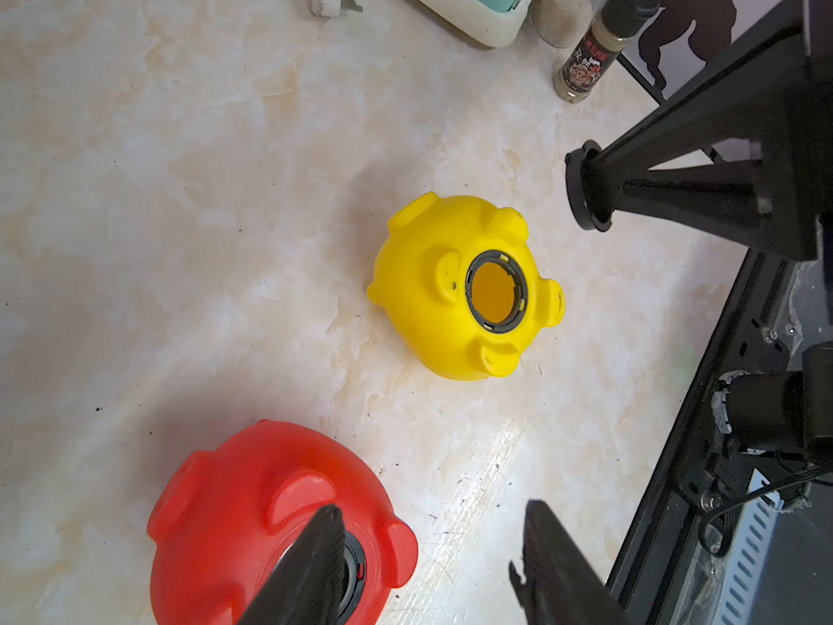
Turn the photo upside down with a half-turn. Is the spice bottle at (633, 1) then to the left or right of the yellow piggy bank?
(a) right
(b) left
Answer: b
If the yellow piggy bank were pushed sideways until it fit snugly against the spice bottle at (633, 1), which way would it travel in the photo, left or right?
(a) left
(b) right
Answer: b
If a horizontal line sweeps down the photo from its top edge, which would it touch first, the yellow piggy bank or the spice bottle at (633, 1)?
(a) the spice bottle
(b) the yellow piggy bank
Answer: a
